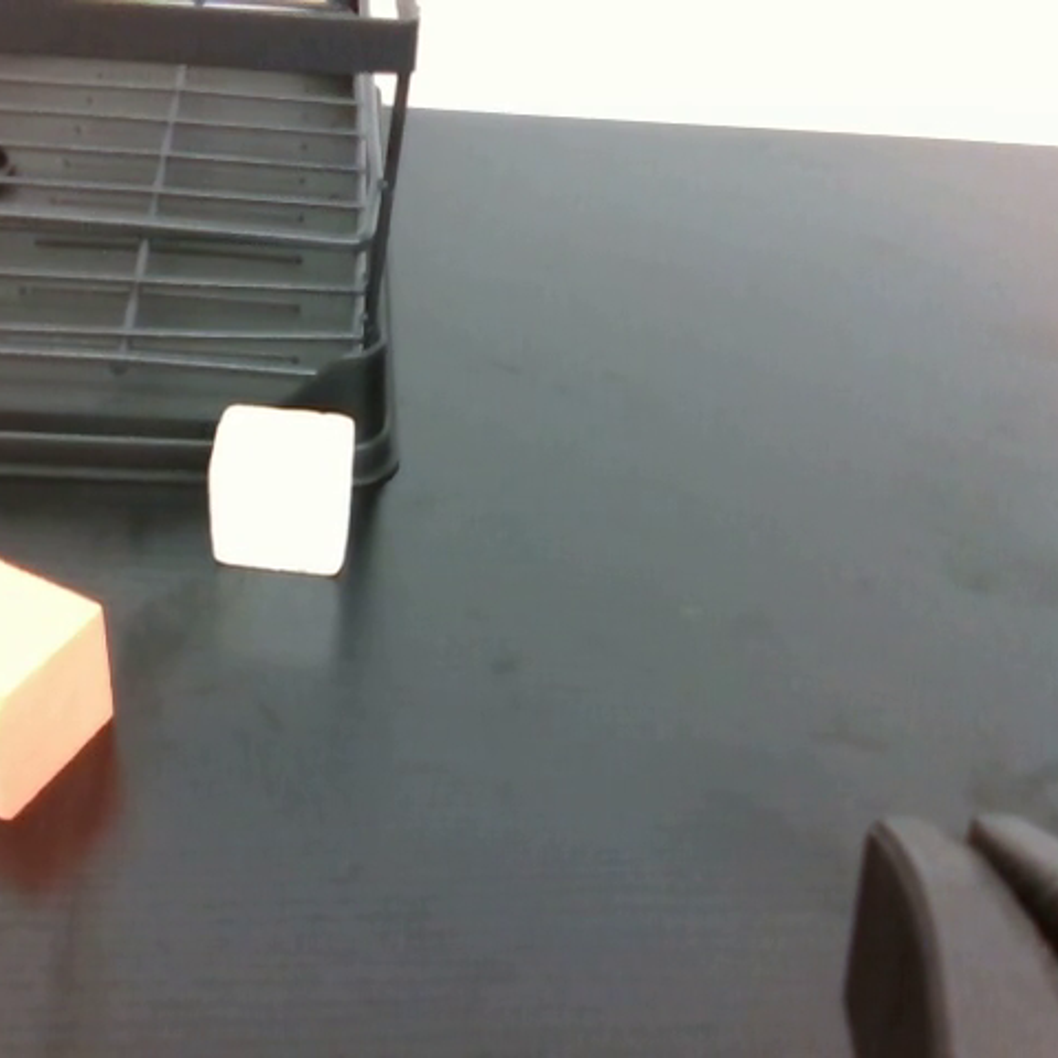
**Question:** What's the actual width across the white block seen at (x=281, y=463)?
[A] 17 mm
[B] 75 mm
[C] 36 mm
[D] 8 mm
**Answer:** C

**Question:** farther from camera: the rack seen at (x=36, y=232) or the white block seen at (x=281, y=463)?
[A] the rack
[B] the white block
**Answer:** A

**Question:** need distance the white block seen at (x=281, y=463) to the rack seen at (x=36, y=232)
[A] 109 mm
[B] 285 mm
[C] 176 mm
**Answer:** C

